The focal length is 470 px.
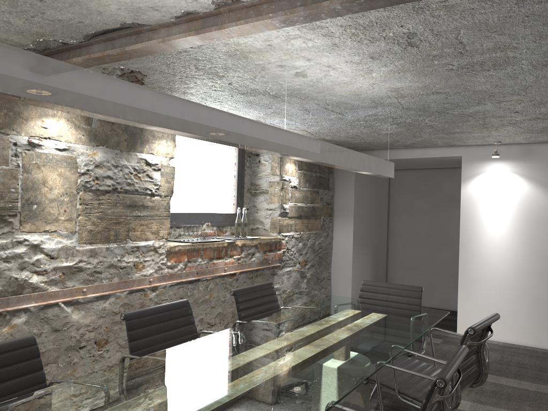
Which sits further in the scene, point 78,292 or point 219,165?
point 219,165

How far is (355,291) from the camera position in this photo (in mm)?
6196

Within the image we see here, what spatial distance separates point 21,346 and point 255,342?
3.41 ft

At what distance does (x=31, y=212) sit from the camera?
2.73m

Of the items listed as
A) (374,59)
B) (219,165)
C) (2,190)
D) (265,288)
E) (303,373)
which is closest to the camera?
(303,373)

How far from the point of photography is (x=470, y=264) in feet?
17.5

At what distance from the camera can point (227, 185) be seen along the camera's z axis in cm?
493

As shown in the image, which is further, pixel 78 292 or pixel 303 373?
pixel 78 292

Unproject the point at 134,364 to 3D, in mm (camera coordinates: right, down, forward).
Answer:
(-588, 667, 1995)

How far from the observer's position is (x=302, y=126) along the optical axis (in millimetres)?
4435

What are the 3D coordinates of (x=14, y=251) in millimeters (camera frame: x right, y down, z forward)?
(-1444, 254, 2638)

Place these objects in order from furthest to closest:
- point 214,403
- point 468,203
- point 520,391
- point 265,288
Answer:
point 468,203 > point 520,391 > point 265,288 > point 214,403

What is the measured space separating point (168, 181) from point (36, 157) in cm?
105

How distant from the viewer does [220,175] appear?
15.8 ft

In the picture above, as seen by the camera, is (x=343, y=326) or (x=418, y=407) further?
(x=343, y=326)

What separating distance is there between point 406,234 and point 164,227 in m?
4.47

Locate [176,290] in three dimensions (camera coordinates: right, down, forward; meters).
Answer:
(-0.77, 0.67, 3.74)

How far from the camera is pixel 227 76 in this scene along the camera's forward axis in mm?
2811

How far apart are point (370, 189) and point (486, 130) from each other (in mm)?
2308

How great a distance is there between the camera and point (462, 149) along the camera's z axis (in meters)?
5.39

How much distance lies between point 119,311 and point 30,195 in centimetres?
102

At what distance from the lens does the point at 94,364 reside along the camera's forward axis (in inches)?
123

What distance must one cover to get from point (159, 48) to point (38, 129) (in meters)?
1.14
